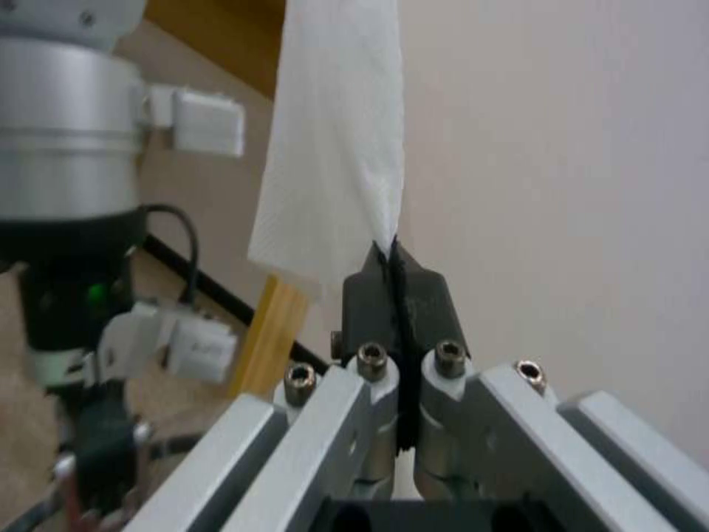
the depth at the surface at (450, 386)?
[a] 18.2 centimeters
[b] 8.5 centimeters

b

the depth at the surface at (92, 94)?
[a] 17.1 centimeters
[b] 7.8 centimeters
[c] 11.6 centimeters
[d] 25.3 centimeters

a

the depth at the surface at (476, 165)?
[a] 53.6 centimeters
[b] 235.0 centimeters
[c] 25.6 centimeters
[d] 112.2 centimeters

d

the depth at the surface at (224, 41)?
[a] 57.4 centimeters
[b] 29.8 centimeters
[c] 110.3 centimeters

c

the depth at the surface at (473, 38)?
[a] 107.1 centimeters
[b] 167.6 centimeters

a

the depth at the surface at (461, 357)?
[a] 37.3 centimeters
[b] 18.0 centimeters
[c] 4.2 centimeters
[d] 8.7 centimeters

d

